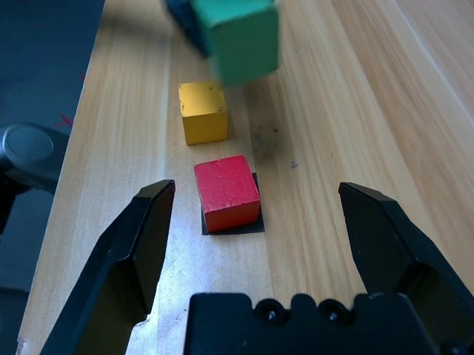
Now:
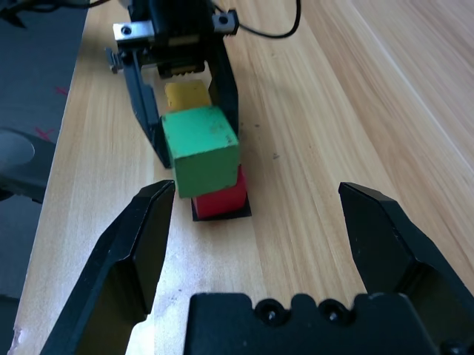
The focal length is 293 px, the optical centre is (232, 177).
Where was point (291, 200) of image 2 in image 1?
[308, 216]
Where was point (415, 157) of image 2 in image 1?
[451, 170]
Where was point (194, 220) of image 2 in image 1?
[203, 233]
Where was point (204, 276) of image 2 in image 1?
hidden
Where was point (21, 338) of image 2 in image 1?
[23, 351]
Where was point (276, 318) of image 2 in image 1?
on the gripper
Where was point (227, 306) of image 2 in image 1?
on the gripper
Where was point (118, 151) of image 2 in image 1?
[128, 155]
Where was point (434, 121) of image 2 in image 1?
out of view
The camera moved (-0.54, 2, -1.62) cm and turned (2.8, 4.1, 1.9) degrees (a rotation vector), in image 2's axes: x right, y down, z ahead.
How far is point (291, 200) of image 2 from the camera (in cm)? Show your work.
Match in image 1: (308, 216)
Lens distortion: small
With the camera's turn undone = (308, 216) rotated by (-2.8, -4.1, -1.9) degrees = (288, 228)
Parallax in y = 228 - 200 = 28 px
Pixels from centre = 228 - 177 = 51 px
Depth = (focal length · move down - pixels from centre · move ahead) / parallax = (293 · 2 - 51 · (-1.62)) / 28 = (586 - (-82.62)) / 28 = 668.62 / 28 = 23.9 cm
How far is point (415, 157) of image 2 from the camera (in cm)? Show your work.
Match in image 1: (451, 170)
Lens distortion: small
With the camera's turn undone = (451, 170) rotated by (-2.8, -4.1, -1.9) degrees = (420, 178)
Parallax in y = 178 - 157 = 21 px
Pixels from centre = 178 - 177 = 1 px
Depth = (focal length · move down - pixels from centre · move ahead) / parallax = (293 · 2 - 1 · (-1.62)) / 21 = (586 - (-1.62)) / 21 = 587.62 / 21 = 28.0 cm
